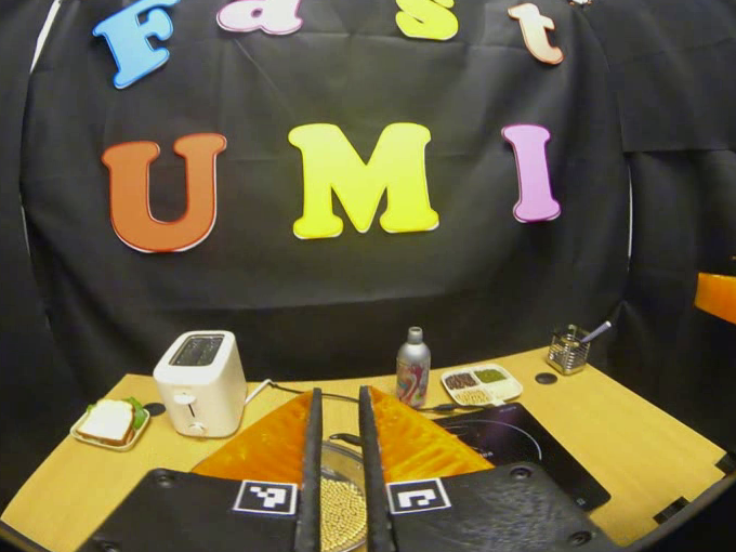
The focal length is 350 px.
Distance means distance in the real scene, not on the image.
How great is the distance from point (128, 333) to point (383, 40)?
3.406 ft

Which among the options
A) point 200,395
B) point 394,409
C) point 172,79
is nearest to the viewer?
point 394,409

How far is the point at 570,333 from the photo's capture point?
2.212 ft

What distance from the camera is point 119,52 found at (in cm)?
52.4

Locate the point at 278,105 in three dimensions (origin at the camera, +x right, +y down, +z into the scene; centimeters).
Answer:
(-19.3, -42.2, 65.6)

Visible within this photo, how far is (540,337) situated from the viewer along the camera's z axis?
0.901 m

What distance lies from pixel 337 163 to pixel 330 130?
0.291 feet

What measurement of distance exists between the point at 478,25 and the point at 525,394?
1.036m

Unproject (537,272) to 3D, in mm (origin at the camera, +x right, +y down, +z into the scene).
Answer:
(454, -2, 853)

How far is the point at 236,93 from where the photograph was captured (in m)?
0.630

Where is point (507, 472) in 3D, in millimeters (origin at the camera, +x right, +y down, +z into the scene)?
(34, 55, 67)

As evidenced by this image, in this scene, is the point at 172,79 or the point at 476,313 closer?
the point at 172,79

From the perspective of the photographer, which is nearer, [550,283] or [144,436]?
[144,436]

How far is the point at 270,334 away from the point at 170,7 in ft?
3.302

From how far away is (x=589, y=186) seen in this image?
0.831 metres

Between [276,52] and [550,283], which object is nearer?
[276,52]

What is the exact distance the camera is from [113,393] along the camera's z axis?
580mm

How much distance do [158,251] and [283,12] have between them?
727mm

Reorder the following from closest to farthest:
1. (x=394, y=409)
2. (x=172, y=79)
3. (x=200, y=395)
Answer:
(x=394, y=409) < (x=200, y=395) < (x=172, y=79)

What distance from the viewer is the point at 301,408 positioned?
0.122m

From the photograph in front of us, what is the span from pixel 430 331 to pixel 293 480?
78.7 cm

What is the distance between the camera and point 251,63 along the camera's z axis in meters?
0.617

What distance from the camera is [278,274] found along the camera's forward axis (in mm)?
739
